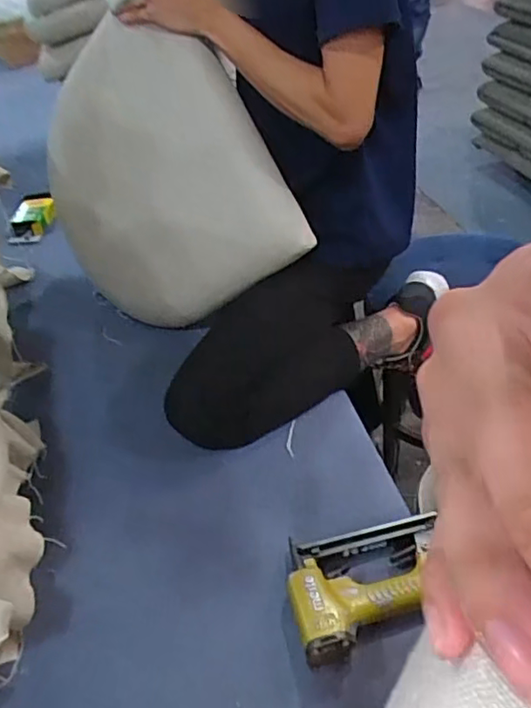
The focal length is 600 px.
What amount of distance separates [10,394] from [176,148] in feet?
1.577

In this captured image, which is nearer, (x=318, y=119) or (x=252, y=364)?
(x=318, y=119)

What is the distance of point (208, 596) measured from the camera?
0.666 meters

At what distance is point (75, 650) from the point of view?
25.49 inches

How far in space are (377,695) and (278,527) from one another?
0.210 meters

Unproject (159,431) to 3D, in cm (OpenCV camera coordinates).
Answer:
(-15.2, 11.1, 86.4)

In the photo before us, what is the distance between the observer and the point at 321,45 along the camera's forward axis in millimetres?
758

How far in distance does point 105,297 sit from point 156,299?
0.496 feet

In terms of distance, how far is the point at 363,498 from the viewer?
0.765m

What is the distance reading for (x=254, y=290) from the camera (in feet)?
2.880

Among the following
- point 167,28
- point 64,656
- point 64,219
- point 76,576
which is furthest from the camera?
point 64,219

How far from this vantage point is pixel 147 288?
1042 millimetres

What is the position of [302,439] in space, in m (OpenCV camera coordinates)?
(0.052, 0.120, 0.836)

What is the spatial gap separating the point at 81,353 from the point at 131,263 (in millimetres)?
179

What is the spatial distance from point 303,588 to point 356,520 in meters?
0.130

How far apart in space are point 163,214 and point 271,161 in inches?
7.66

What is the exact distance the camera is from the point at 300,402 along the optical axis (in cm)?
90.6

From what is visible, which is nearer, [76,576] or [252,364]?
[76,576]

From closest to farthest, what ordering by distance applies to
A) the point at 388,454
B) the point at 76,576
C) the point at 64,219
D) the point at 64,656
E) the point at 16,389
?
1. the point at 64,656
2. the point at 76,576
3. the point at 16,389
4. the point at 64,219
5. the point at 388,454

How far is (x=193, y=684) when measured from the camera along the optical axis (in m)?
0.611

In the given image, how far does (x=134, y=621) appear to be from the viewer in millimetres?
661

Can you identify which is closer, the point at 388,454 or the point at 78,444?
the point at 78,444

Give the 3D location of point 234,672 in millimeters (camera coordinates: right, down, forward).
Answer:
(-32, 326, 614)
